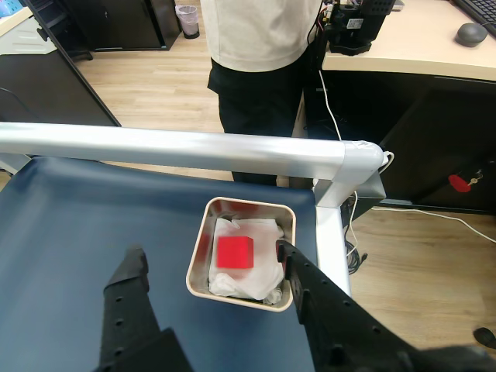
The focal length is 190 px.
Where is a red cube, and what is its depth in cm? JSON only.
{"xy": [235, 249], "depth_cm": 16.6}
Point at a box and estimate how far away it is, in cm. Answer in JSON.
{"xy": [226, 208], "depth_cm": 17.7}
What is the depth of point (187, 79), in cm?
174.9
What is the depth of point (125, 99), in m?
1.642
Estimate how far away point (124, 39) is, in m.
2.074
